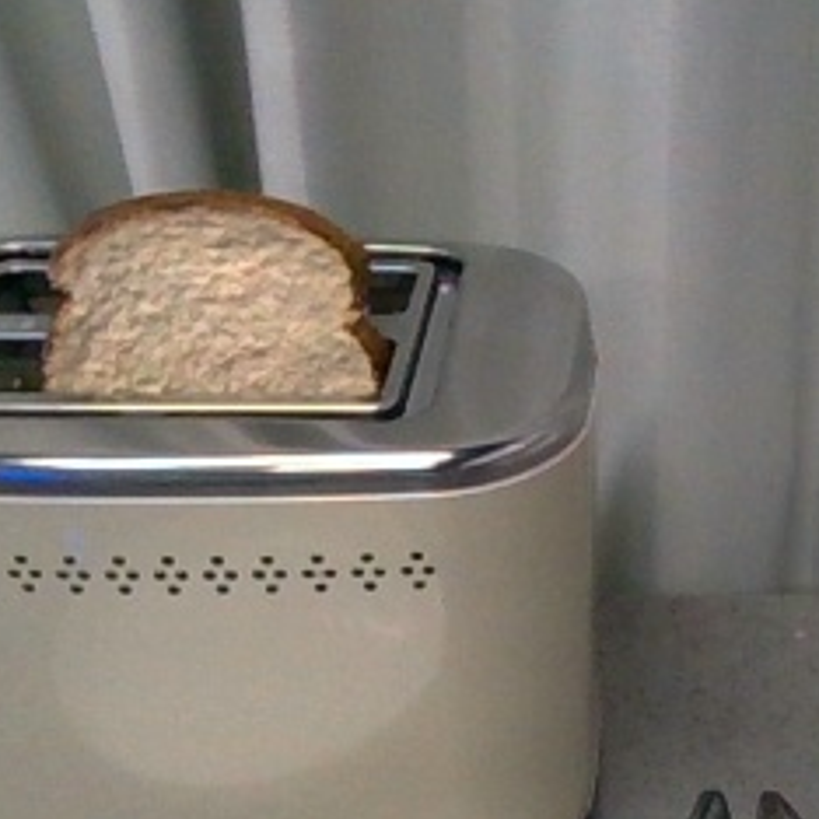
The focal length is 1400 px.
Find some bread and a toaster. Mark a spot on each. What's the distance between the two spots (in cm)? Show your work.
Bread: pixel (194, 292), depth ≈ 40.1 cm
Toaster: pixel (141, 659), depth ≈ 39.8 cm
Gap across the image ≈ 10.6 cm
Depth gap = 40.1 − 39.8 = 0.3 cm
Total distance = √(gap across the image² + depth gap²) = √(10.6² + 0.3²) = 10.6 cm
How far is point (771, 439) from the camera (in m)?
0.62
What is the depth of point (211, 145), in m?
0.55
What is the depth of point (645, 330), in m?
0.57
